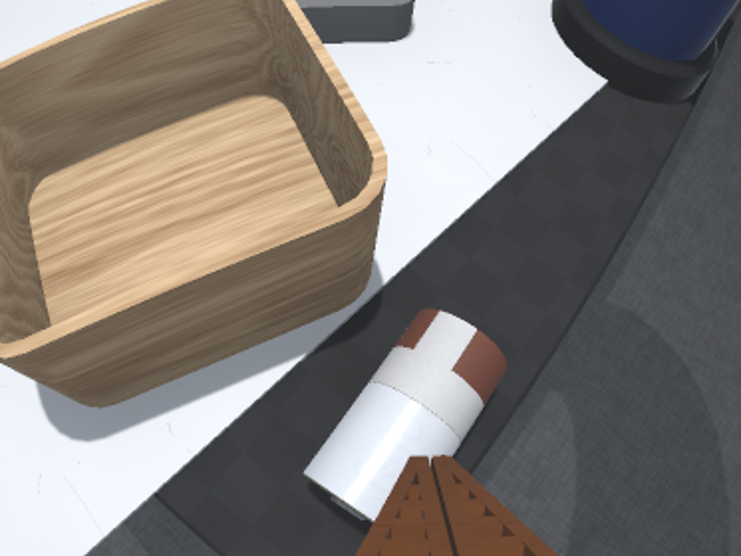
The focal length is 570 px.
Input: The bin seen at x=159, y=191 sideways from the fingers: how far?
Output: Lining my fingers up with the bin seen at x=159, y=191 takes a sideways move of 9.5 centimetres left.
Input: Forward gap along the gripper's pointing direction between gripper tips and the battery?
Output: The battery lies ahead of the gripper tips, along the gripper axis, by 1.7 centimetres.
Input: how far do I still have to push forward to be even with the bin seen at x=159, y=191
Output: Counting only the direction the gripper points, the bin seen at x=159, y=191 is ahead of the jaw tips by 7.0 centimetres.
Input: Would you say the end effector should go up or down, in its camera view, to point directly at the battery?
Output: In the wrist camera frame, the gripper points at the battery by going up.
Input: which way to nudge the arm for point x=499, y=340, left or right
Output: To grasp point x=499, y=340, the jaws have to slide right.
